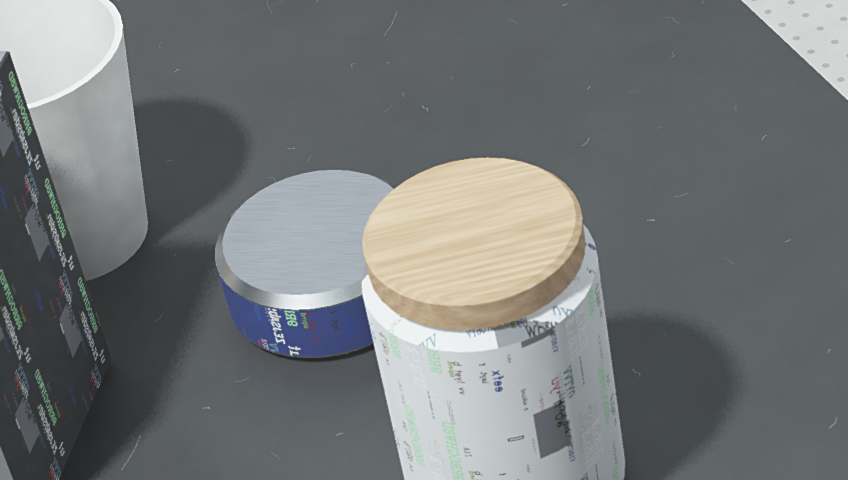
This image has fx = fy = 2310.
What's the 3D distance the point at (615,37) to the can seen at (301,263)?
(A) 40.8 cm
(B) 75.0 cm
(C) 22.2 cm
(C) 22.2 cm
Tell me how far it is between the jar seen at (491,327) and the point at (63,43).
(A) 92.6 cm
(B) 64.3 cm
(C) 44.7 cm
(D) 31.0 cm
(D) 31.0 cm
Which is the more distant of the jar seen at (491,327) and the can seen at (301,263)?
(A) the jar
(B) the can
(B) the can
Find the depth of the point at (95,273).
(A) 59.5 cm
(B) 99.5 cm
(B) 99.5 cm
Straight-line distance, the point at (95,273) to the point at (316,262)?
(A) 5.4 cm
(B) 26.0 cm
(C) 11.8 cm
(C) 11.8 cm
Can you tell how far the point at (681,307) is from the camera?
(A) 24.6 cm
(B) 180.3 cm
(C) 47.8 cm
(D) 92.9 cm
(D) 92.9 cm
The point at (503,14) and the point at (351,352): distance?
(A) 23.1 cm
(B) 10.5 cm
(A) 23.1 cm
